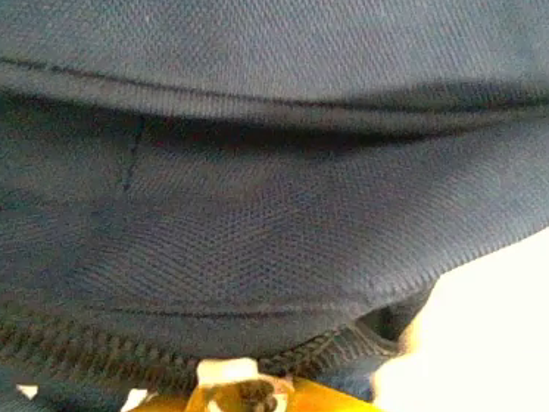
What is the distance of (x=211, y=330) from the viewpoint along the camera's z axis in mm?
90

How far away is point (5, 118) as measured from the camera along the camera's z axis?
0.329 ft

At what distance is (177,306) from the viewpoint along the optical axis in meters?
0.090

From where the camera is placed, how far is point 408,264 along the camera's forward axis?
0.302ft

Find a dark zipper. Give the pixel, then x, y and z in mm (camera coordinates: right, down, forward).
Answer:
[13, 328], at (-44, 21, 95)

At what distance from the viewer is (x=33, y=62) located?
0.296ft

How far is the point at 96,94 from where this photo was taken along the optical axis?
0.095 metres

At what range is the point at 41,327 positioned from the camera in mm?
95

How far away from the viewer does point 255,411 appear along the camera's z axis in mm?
77
